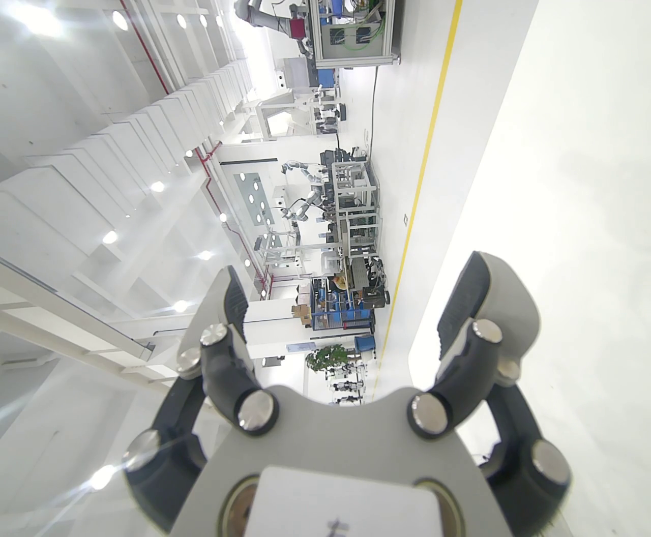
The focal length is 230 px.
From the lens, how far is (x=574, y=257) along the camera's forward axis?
0.707 ft

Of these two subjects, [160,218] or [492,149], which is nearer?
[492,149]

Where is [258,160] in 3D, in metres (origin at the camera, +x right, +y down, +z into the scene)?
(-2.330, -2.445, 6.091)

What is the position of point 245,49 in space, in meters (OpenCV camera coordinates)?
(-2.540, -5.196, 5.814)

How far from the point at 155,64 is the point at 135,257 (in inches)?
152.63

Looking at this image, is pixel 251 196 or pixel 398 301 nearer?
pixel 398 301

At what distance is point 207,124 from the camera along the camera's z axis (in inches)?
189.93

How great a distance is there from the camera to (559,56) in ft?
0.696

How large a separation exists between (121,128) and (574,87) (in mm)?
4998

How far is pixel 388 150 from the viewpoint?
3274 mm

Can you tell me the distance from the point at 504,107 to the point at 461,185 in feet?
4.905

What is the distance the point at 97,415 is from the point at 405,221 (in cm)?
590.1

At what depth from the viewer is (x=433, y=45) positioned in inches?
69.95

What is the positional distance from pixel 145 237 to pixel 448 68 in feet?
15.869

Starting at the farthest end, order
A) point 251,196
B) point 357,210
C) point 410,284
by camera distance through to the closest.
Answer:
point 251,196 → point 357,210 → point 410,284

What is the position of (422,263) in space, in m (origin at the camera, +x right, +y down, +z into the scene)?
(0.861, 0.135, 2.498)

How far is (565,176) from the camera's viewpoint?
216mm

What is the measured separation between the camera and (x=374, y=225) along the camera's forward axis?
4016 mm

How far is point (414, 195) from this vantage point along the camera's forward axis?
8.126ft

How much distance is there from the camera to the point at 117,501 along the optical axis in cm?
362.3

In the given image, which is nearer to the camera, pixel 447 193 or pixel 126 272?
pixel 447 193

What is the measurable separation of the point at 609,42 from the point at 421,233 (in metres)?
2.358

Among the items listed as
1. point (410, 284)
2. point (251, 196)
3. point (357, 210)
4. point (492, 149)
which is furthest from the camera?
point (251, 196)
